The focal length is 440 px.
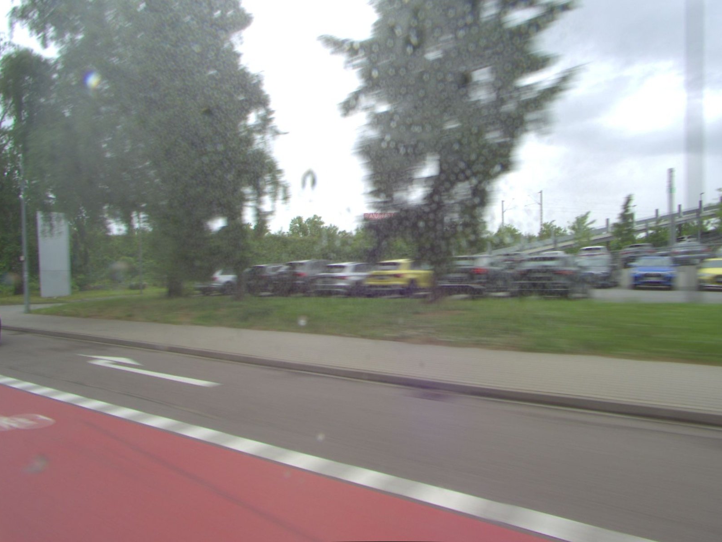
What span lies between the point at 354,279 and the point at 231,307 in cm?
478

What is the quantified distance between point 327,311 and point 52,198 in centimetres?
1258

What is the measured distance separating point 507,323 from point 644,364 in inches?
109

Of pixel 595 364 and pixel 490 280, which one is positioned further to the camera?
pixel 490 280

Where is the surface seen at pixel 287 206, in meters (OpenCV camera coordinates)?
(-3.76, -3.22, 23.25)

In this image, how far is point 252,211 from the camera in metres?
16.4

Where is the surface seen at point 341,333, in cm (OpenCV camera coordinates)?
(-45, 142, 1044)

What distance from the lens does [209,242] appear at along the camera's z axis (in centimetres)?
1448

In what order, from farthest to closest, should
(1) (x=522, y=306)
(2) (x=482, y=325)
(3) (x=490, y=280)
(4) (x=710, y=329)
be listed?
(3) (x=490, y=280) > (1) (x=522, y=306) > (2) (x=482, y=325) > (4) (x=710, y=329)

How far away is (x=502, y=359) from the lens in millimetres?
7282

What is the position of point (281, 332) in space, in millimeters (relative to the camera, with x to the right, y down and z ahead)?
(-1966, 1487, 11192)

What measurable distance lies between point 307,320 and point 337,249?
151 feet

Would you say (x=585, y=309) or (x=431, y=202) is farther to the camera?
(x=431, y=202)

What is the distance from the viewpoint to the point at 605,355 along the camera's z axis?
713 cm

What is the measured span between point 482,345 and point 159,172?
11821 millimetres

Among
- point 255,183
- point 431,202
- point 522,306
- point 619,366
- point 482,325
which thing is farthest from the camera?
point 255,183

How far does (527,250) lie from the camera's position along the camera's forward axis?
57.5 meters

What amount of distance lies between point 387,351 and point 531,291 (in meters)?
6.32

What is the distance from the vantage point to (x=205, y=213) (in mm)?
14118

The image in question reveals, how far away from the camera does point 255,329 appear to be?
11921 millimetres

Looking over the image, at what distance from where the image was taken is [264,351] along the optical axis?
9094 mm

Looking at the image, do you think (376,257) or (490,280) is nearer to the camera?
(376,257)

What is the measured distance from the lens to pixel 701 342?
6.76m
